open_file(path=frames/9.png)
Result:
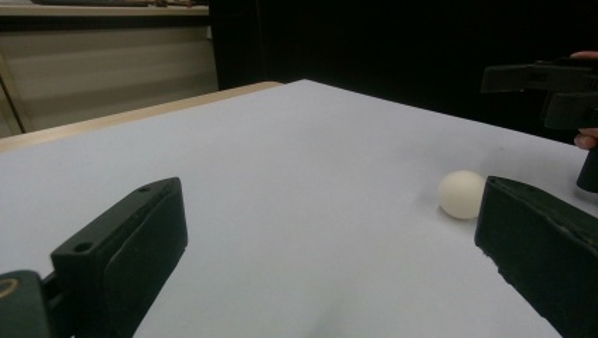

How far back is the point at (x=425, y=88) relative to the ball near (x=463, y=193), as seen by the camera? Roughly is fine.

64cm

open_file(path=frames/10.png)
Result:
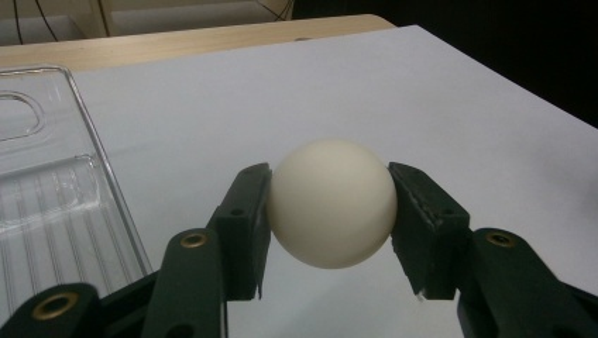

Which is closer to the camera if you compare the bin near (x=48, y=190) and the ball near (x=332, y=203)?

the ball

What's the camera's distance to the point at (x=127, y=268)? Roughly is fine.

18cm

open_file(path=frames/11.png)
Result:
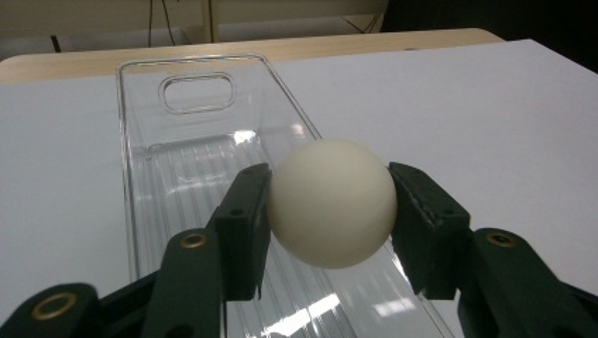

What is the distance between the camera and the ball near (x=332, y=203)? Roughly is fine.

7cm

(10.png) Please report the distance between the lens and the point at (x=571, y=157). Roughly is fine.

37cm

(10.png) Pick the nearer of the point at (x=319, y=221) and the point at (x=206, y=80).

the point at (x=319, y=221)

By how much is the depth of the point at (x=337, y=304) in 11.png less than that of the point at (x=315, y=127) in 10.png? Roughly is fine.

12cm

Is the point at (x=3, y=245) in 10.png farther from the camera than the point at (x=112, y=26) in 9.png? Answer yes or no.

no

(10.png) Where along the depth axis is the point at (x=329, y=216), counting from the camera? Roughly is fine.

7cm

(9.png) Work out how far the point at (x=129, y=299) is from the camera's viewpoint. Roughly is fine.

6cm

